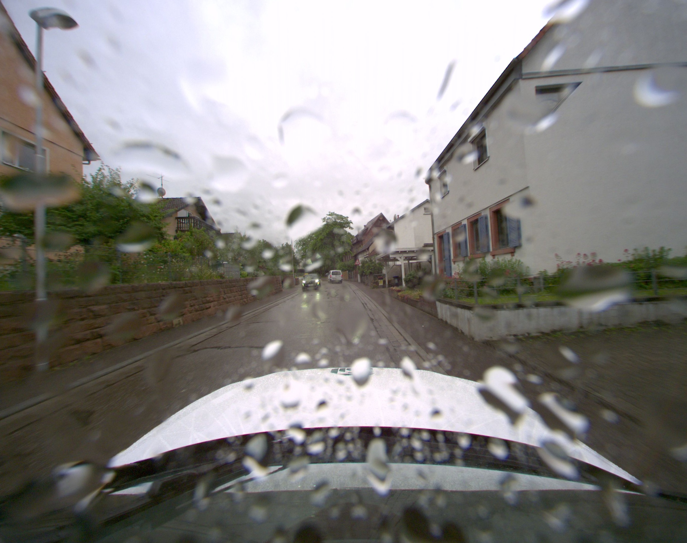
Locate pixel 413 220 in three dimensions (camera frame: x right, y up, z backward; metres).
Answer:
(6.67, 4.94, -26.29)

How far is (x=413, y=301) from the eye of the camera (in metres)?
10.1

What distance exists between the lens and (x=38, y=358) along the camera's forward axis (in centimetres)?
448

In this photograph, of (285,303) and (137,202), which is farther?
(285,303)

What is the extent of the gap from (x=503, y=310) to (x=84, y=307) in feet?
28.5

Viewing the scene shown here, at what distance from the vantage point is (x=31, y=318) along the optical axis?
4530 mm

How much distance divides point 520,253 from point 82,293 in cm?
1115

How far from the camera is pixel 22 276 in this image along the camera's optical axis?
213 inches

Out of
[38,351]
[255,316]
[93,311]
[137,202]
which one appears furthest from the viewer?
[255,316]

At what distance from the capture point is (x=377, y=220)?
71419 mm

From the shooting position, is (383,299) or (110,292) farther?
(383,299)

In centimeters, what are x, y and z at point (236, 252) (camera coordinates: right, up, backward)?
(-799, 122, -1834)

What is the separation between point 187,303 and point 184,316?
44cm

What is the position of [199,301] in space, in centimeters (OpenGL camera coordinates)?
(-554, -116, -960)

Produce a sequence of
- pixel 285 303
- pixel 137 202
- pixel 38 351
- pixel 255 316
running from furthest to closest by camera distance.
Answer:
pixel 285 303 → pixel 255 316 → pixel 137 202 → pixel 38 351

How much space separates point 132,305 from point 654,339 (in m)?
10.8

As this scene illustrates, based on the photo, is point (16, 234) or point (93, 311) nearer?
point (93, 311)

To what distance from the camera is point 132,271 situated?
7.65 metres

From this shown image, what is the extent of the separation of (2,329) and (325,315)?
22.5 ft

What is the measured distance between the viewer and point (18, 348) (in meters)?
4.28

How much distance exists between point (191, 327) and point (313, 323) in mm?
3838

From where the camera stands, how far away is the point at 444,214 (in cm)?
1321

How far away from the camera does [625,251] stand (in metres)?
7.12
